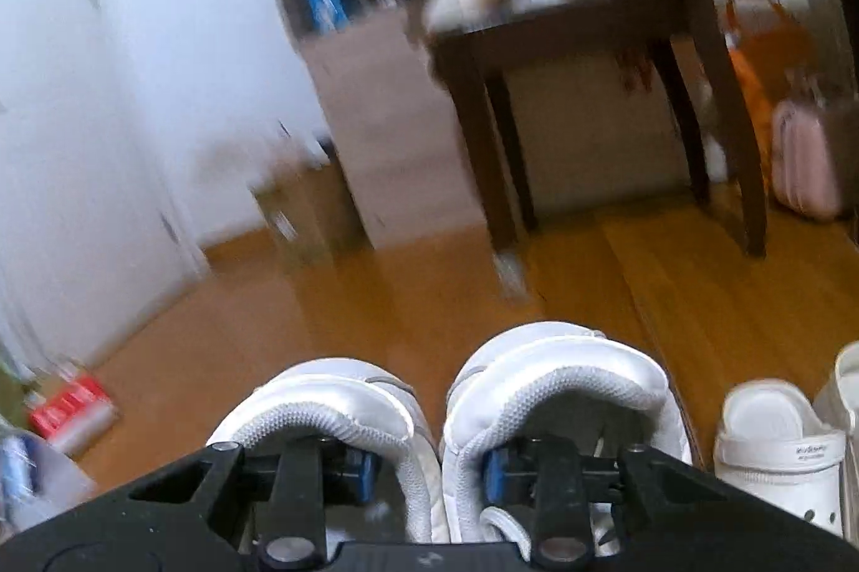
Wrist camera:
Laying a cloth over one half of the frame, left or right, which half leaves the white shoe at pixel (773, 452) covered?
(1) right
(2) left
(1)
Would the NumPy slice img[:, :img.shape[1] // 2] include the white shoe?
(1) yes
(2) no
(2)
